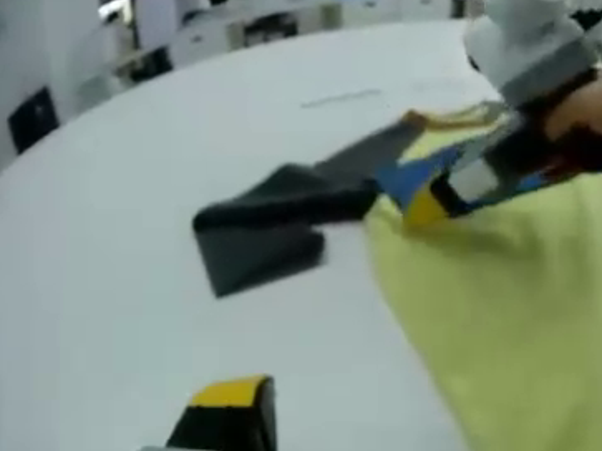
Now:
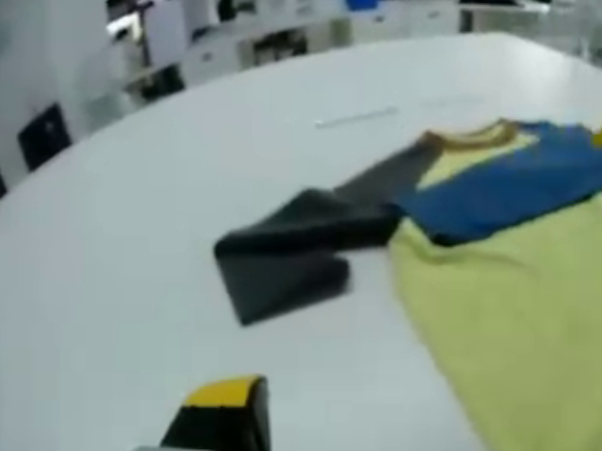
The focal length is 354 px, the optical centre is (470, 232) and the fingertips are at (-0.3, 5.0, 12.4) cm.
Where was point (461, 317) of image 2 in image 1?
[436, 294]
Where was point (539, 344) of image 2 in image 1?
[516, 324]
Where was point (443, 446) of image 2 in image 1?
[417, 425]
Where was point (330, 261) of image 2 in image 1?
[306, 234]
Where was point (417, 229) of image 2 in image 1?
[393, 205]
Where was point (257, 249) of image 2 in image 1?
[235, 222]
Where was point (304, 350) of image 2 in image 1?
[282, 325]
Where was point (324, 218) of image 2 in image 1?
[303, 191]
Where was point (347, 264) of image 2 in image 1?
[323, 237]
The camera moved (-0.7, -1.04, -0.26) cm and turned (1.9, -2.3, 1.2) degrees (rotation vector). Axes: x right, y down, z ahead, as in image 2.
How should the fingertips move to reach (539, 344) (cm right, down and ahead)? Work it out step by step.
Same point in image 1: (516, 324)
Lens distortion: too large to triangulate
Depth ≈ 22.5 cm
Right of the camera ≈ 4.6 cm
Down from the camera ≈ 7.4 cm
Offset = (right, down, depth) − fingertips = (4.6, 7.4, 22.5) − (-0.3, 5.0, 12.4) = (4.9, 2.4, 10.1) cm
Would the fingertips close on that exact spot? no
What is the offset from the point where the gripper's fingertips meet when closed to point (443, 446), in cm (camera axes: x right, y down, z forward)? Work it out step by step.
Same point in image 1: (417, 425)
Lens distortion: too large to triangulate
Depth ≈ 17.1 cm
Right of the camera ≈ -1.5 cm
Down from the camera ≈ 12.0 cm
Offset = (right, down, depth) − fingertips = (-1.5, 12.0, 17.1) − (-0.3, 5.0, 12.4) = (-1.2, 7.0, 4.7) cm
Would the fingertips close on that exact spot? no
